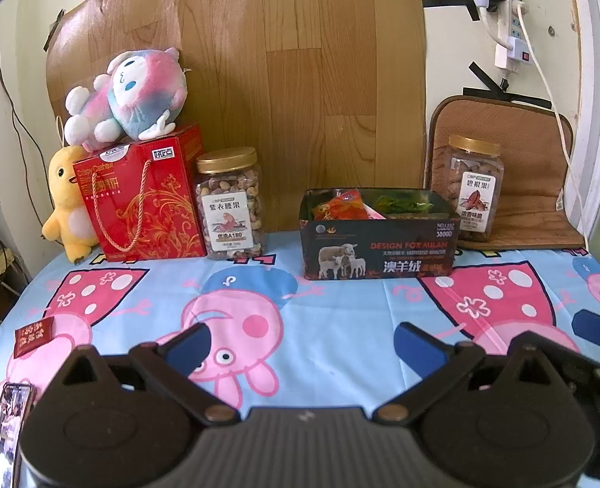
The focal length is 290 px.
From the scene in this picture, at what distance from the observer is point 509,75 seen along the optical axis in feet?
1.209

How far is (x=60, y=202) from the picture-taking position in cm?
38.6

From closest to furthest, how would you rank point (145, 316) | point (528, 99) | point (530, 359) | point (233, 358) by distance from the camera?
point (530, 359), point (233, 358), point (145, 316), point (528, 99)

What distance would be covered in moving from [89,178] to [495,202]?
64.0cm

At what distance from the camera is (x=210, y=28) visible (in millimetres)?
372

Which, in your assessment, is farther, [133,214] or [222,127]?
[222,127]

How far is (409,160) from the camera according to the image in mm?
485

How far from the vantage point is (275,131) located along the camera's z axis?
471 millimetres

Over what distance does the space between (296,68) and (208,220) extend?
10.91 inches

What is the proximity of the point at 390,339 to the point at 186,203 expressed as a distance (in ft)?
1.055

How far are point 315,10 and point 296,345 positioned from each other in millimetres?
477

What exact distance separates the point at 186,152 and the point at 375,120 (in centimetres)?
30.5

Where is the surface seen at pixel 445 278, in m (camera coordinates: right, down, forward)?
(0.192, 0.044, 0.351)

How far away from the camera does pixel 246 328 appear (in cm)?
30.5

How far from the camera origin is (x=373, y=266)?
0.355 meters

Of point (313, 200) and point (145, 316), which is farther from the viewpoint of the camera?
point (313, 200)

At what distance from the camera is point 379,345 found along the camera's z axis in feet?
0.888

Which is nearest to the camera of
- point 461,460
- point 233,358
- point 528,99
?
point 461,460

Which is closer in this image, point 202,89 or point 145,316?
point 145,316

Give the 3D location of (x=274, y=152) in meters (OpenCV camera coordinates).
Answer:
(-0.045, -0.159, 0.491)

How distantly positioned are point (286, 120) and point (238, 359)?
1.229 ft

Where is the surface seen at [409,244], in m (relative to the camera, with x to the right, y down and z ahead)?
(0.132, -0.001, 0.336)

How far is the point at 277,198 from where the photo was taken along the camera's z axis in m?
0.528
